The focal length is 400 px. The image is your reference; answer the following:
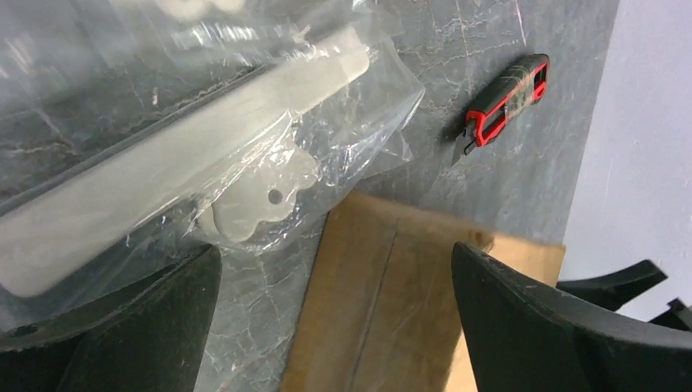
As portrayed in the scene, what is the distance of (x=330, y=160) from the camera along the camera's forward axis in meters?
0.189

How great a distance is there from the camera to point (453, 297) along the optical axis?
0.498 ft

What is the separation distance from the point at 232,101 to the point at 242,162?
21 mm

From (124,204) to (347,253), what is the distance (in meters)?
0.099

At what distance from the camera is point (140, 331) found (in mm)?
88

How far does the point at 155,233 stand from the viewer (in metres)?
0.132

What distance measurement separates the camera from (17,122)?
0.098 m

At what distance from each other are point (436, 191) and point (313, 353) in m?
0.142

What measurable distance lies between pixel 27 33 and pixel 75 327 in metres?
0.072

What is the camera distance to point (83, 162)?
0.111 meters

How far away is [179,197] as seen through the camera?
129 millimetres

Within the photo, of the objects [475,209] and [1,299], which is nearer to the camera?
[1,299]

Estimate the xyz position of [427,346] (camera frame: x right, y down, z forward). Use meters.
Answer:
(0.031, 0.058, 0.155)

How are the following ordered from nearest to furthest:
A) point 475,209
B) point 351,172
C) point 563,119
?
point 351,172 → point 475,209 → point 563,119

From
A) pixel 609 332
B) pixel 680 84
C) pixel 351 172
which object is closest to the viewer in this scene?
pixel 609 332

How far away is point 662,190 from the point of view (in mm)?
597

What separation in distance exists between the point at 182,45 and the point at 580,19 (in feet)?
1.544

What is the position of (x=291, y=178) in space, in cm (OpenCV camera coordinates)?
(-2.0, -0.6, 14.9)

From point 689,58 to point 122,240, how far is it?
711 millimetres

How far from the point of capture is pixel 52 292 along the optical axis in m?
0.113

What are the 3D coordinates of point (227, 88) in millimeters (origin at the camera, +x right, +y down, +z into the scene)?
(-41, -37, 139)

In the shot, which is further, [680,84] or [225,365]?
[680,84]

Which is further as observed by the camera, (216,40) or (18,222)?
(216,40)
